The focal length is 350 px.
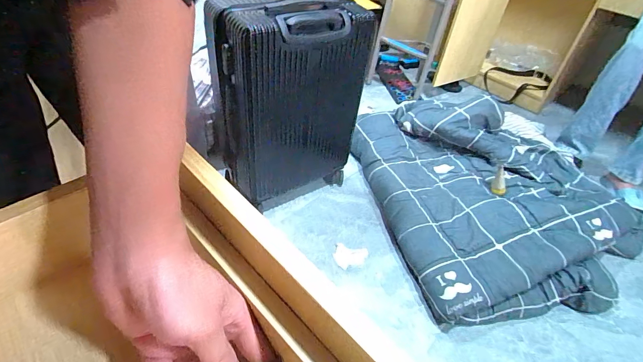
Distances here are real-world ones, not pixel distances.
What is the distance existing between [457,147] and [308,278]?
1.264 m

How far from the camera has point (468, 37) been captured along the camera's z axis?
1756 mm

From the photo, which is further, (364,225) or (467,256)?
(364,225)

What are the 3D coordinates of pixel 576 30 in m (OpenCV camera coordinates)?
(1.274, -0.751, 1.683)

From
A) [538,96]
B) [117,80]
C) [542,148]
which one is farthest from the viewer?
[538,96]

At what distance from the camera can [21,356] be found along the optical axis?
0.288 m

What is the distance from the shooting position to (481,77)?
1.964 m

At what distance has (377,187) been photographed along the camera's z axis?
1.294 metres

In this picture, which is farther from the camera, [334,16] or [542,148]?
[542,148]

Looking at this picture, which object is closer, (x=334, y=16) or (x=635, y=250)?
(x=334, y=16)

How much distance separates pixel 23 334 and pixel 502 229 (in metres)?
1.153

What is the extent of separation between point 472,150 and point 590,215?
425mm

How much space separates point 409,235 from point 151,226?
1012mm

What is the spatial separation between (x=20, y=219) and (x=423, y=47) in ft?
6.456

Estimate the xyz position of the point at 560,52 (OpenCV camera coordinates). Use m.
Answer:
(1.272, -0.681, 1.800)

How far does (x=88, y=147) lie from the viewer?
0.226 meters

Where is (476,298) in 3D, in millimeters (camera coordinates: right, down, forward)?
(418, 314, 932)

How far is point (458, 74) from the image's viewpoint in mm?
1844

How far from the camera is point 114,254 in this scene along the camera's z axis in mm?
212

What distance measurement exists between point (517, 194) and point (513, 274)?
1.059ft

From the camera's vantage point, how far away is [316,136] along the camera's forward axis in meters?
1.087

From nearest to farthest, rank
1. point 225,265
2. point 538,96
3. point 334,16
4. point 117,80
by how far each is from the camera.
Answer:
point 117,80
point 225,265
point 334,16
point 538,96

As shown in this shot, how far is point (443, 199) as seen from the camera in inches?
47.26
